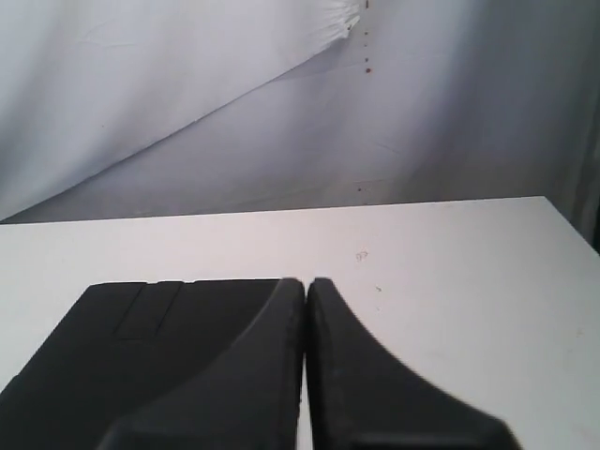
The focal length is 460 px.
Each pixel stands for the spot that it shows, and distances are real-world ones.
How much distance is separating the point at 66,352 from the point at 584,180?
94.8 cm

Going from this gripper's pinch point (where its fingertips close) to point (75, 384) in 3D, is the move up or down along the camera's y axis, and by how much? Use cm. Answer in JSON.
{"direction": "down", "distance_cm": 10.6}

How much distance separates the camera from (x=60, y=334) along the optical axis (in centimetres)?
41.7

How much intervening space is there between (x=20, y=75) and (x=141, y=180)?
272 millimetres

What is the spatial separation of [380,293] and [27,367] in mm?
343

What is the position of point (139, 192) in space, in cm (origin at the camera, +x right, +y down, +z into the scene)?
(-32.7, -2.8, 95.1)

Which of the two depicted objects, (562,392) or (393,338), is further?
(393,338)

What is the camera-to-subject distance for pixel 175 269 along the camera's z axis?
1.927ft

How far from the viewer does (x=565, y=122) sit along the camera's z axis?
87.9cm

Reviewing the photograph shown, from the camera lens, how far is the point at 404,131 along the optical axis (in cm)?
89.8

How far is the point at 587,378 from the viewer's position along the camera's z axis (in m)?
0.402

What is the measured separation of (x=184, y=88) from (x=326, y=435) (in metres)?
0.841

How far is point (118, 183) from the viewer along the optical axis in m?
0.935

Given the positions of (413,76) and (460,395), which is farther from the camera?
(413,76)

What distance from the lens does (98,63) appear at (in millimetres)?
809

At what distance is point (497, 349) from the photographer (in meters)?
0.437

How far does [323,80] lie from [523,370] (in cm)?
59.0

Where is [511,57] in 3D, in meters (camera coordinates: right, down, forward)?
(0.374, -0.262, 0.821)

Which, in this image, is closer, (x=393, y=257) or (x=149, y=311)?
(x=149, y=311)

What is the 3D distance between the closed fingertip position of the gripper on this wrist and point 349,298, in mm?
404

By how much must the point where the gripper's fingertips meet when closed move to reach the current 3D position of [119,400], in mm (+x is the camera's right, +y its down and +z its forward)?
(-135, 111, 226)

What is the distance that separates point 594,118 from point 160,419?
3.367ft

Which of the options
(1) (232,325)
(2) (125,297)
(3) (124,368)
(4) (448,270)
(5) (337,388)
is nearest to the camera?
(5) (337,388)

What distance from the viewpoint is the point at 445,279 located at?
529mm

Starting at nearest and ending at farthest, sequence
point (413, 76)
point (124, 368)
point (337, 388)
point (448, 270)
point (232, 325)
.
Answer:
point (337, 388) < point (124, 368) < point (232, 325) < point (448, 270) < point (413, 76)

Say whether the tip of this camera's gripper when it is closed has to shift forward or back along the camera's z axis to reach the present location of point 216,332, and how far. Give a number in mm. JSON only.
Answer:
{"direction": "forward", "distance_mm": 282}

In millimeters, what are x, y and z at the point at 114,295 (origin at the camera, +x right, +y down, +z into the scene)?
(-182, 89, 459)
